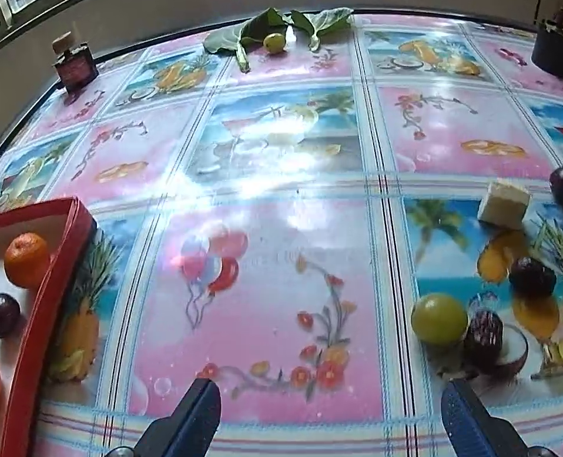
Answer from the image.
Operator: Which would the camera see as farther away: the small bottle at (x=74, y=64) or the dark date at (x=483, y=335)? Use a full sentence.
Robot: Between the small bottle at (x=74, y=64) and the dark date at (x=483, y=335), the more distant from the lens is the small bottle.
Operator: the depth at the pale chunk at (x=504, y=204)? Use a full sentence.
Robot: The pale chunk at (x=504, y=204) has a depth from the camera of 17.2 cm.
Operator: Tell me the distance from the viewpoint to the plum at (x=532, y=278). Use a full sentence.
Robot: From the lens, the plum at (x=532, y=278) is about 14.9 cm away.
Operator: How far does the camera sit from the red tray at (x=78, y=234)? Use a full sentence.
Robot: From the viewpoint of this photo, the red tray at (x=78, y=234) is 21.2 cm away.
